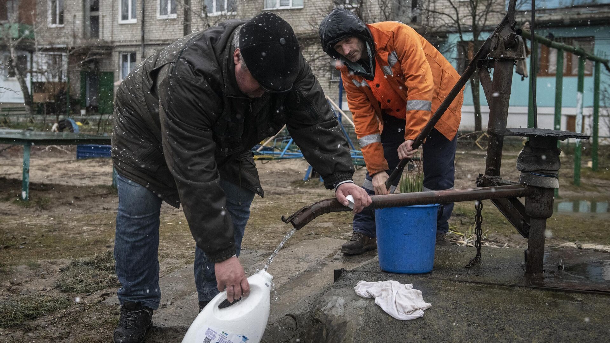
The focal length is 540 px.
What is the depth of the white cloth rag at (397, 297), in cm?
244.7
